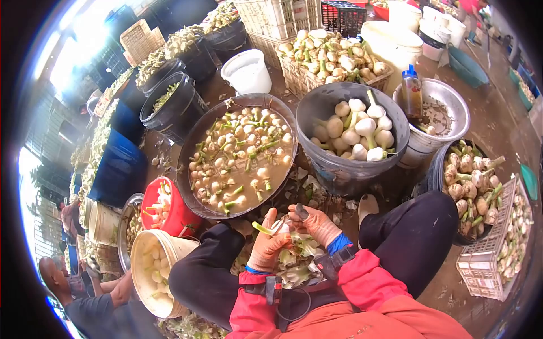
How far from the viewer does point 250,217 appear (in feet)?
2.45

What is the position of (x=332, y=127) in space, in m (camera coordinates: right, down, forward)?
(0.139, -0.146, 0.518)

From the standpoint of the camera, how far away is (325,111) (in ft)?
1.89

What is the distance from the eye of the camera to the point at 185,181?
749mm

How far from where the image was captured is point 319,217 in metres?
0.41

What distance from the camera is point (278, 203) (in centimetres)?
74.9

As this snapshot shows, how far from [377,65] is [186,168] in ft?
3.31

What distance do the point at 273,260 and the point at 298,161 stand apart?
1.567 ft

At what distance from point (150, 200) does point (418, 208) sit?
3.471 ft

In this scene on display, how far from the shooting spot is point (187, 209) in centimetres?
69.9

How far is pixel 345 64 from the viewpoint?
1.844ft

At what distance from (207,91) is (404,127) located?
1.45 m

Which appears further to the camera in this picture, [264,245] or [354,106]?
[354,106]

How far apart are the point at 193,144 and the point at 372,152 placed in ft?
2.77

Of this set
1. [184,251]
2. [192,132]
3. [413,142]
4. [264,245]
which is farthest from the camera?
[192,132]

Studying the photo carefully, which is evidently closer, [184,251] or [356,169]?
[356,169]

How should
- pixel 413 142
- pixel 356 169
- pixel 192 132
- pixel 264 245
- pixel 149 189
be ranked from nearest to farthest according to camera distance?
1. pixel 264 245
2. pixel 356 169
3. pixel 413 142
4. pixel 149 189
5. pixel 192 132

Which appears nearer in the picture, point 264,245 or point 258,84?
point 264,245

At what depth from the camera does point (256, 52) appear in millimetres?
846

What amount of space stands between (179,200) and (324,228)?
2.012 ft

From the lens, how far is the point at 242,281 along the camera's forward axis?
333 millimetres

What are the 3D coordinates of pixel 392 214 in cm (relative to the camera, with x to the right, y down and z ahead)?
(24.3, 9.2, 34.6)

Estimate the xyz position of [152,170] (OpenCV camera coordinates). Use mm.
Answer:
(-1080, -30, 1097)
